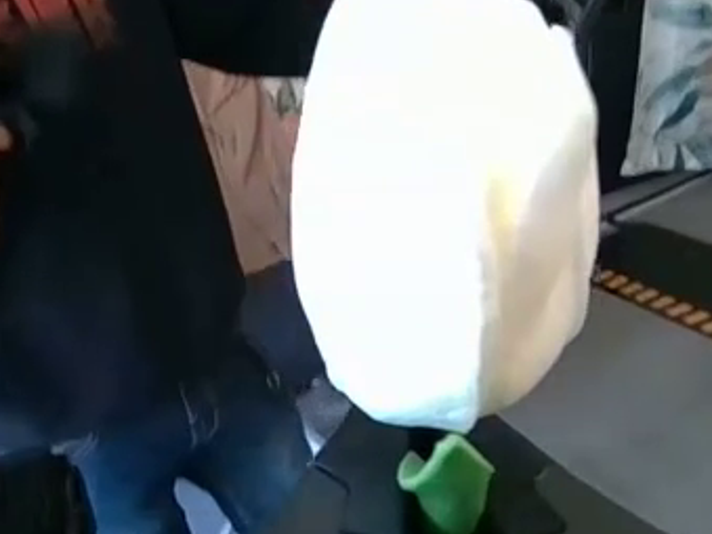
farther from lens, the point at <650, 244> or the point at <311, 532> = the point at <650, 244>
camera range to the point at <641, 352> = 224.3 centimeters
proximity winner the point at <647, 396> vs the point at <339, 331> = the point at <339, 331>
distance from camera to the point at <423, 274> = 7.6 centimeters
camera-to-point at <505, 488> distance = 7.0 centimeters
